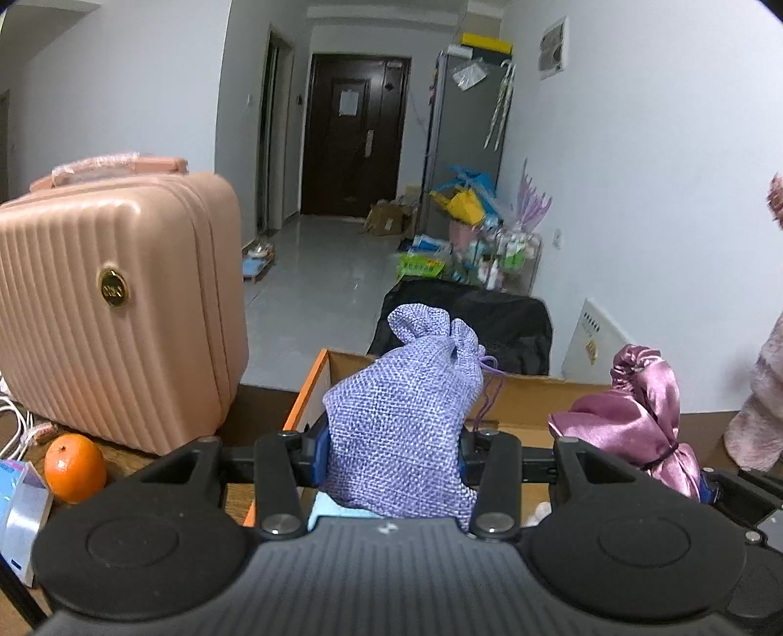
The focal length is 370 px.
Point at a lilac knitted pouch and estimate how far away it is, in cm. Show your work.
Location: (398, 416)
Opposite edges: (326, 408), (465, 417)
Span in the image = sqrt((465 - 326)**2 + (417 - 408)**2) = 139 px
Actual span ~ 5.0 cm
Depth = focal length * actual span / span in the image = 370 * 5.0 / 139 = 13.3 cm
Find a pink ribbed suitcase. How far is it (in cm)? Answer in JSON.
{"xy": [123, 334], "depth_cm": 20.4}
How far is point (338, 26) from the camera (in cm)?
320.4
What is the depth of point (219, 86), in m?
1.830
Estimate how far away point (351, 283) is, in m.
2.678
